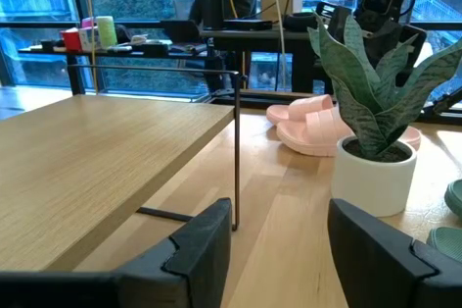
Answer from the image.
Operator: Tell me if the white pot @ x=371, y=183 is further right than the fingers. Return a boolean.
Robot: True
Operator: How far in front of the tool tip does the plant sit along the approach axis, ignoring sideways offset? Tell me briefly.
Robot: 24.4 centimetres.
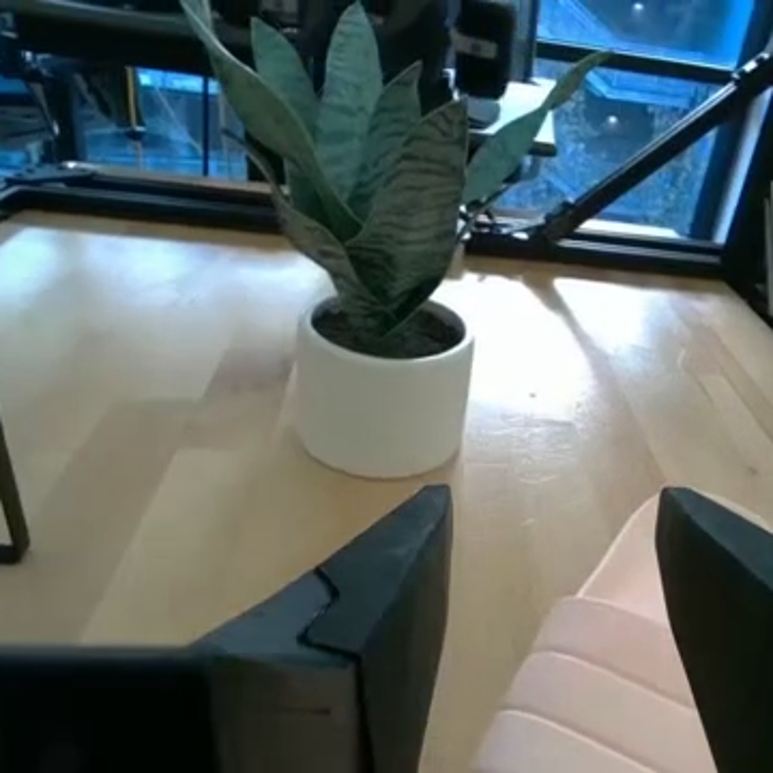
Operator: Tell me if the plant is further right than the fingers. Return a boolean.
Robot: False
Operator: How far in front of the tool tip does the plant sit along the approach axis, ignoring sideways offset? Tell me briefly.
Robot: 22.4 centimetres.
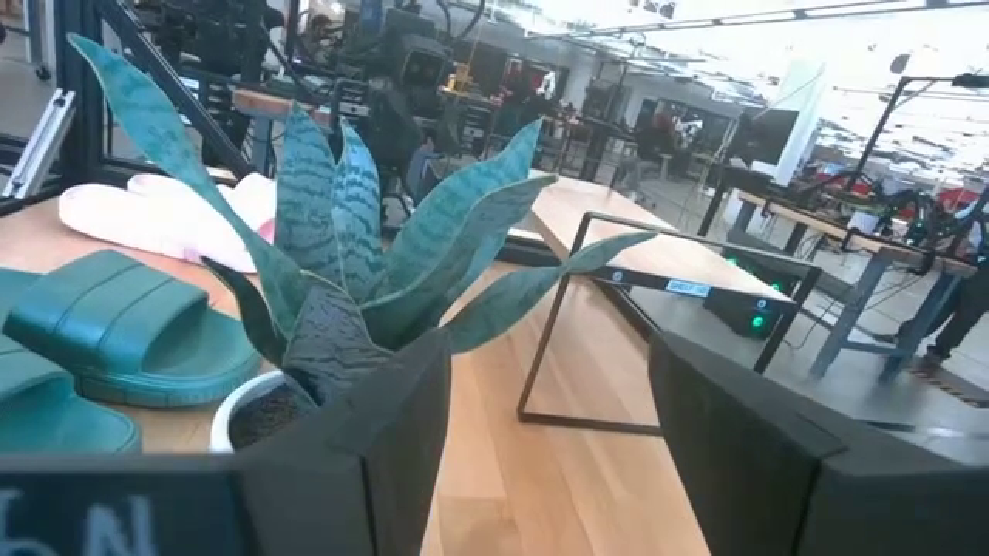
Operator: Tell me if the plant is further right than the fingers. Return a boolean.
Robot: False
Operator: How far in front of the tool tip does the green slide @ x=104, y=315 sit along the approach axis, ignoring sideways offset? Tell me briefly.
Robot: 18.6 centimetres.
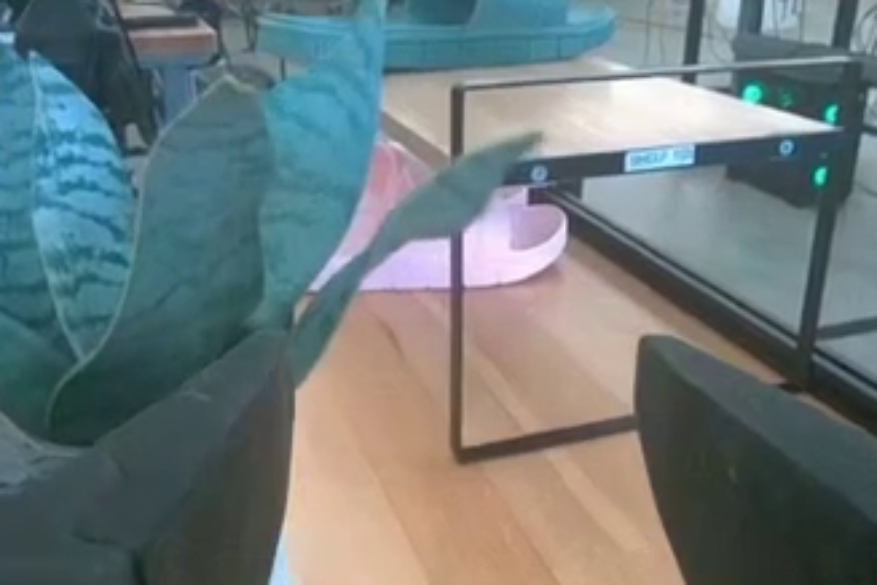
Operator: Tell me if the plant @ x=135, y=277 is further right than the fingers. Return a boolean.
Robot: False
Operator: How far in front of the tool tip does the plant @ x=135, y=277 sit along the approach axis, ignoring sideways offset? Tell me briefly.
Robot: 5.5 centimetres.
